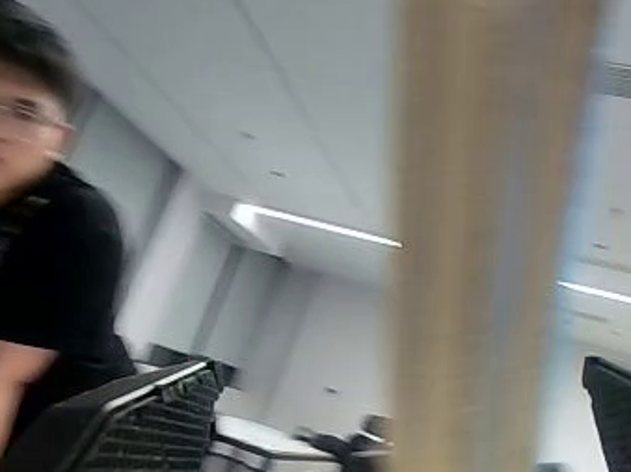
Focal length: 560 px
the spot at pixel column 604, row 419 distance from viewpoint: 8.4 cm
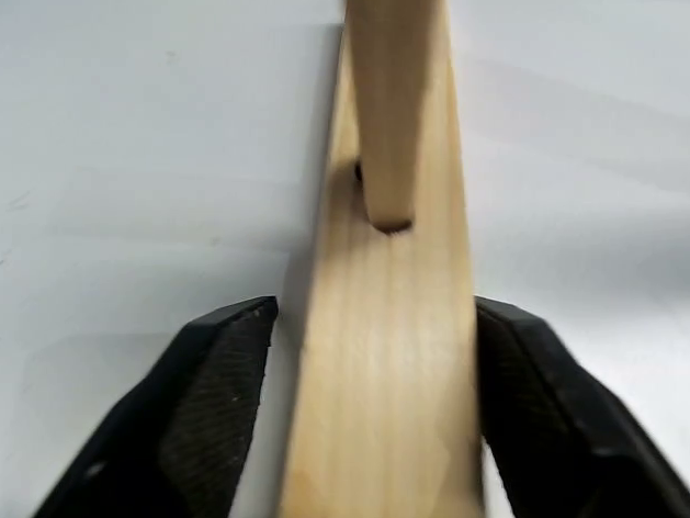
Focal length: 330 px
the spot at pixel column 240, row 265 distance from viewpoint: 9.7 cm
